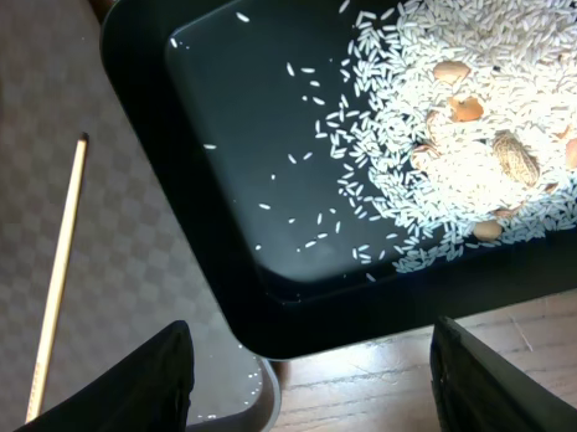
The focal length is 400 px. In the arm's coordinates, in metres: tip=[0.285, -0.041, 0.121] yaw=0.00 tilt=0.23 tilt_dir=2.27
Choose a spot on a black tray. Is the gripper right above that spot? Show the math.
Black tray: at (303, 307)
Spot straight below the gripper: (341, 210)
Gap right in the image ≈ -0.021 m
Gap up in the image ≈ -0.061 m
Image right, in the arm's axes = (cos(yaw), sin(yaw)) = (cos(0.00), sin(0.00)) = (1.000, 0.000)
Image up, in the arm's axes = (-sin(yaw), cos(yaw)) = (0.000, 1.000)
Move = gap right · image right + gap up · image up = -0.021 · (1.000, 0.000) + (-0.061) · (0.000, 1.000) = (-0.021, -0.061) m
Goal = tip + move = (0.285, -0.041) + (-0.021, -0.061) = (0.264, -0.102) m
Length of the move = √((-0.021)² + (-0.061)²) = 0.065 m
Lined up (within 0.02 m)? 0.065 ≥ 0.02, so no
